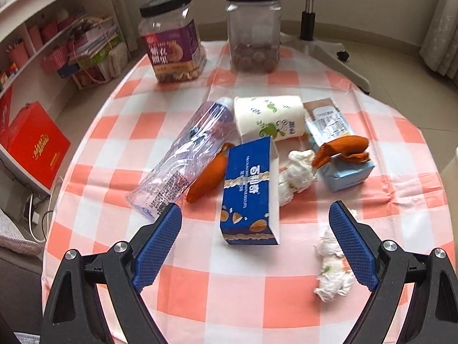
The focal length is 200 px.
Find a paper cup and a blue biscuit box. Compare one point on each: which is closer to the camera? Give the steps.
Paper cup: pixel (269, 123), depth: about 22.1 cm
Blue biscuit box: pixel (250, 193), depth: about 18.1 cm
Comparison: 18.1 < 22.1
Closer: blue biscuit box
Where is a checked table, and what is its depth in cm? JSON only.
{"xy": [234, 288], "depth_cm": 16.1}
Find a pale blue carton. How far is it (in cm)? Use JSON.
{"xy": [349, 173], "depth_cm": 19.4}
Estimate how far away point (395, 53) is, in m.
0.991
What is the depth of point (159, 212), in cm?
15.7
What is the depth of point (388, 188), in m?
0.210
